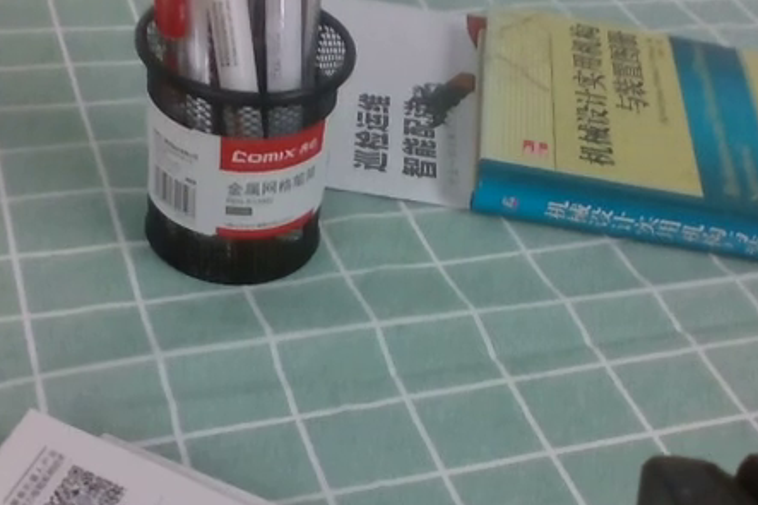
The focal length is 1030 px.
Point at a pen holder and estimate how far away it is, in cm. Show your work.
Location: (238, 160)
Edge pixels: (149, 145), (325, 149)
Apparent size = sqrt((325 - 149)**2 + (149 - 145)**2) = 176 px
Real size ~ 7.6 cm
Depth = focal length * real size / apparent size = 1030 * 7.6 / 176 = 44.5 cm
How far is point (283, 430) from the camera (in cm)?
41.1
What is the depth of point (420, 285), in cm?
48.8
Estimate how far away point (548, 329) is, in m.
0.475
